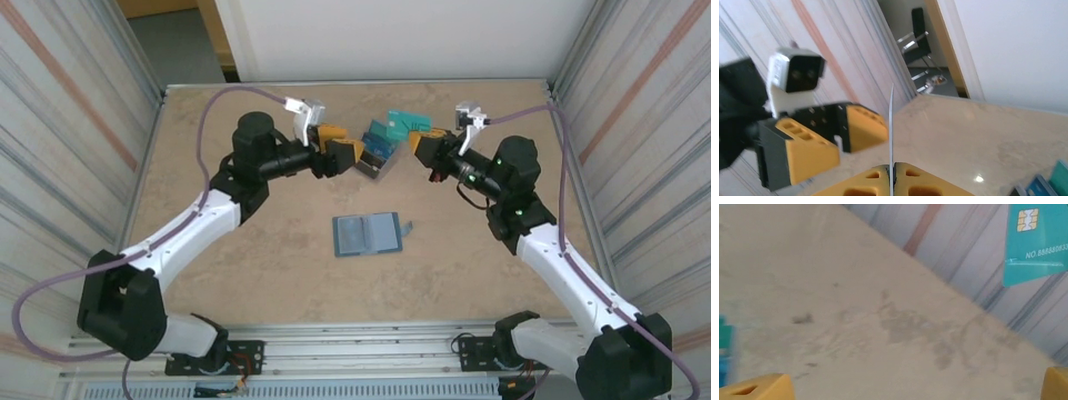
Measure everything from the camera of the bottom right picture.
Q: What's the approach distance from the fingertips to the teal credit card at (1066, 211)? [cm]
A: 7.0 centimetres.
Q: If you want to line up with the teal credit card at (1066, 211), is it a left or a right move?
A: Right.
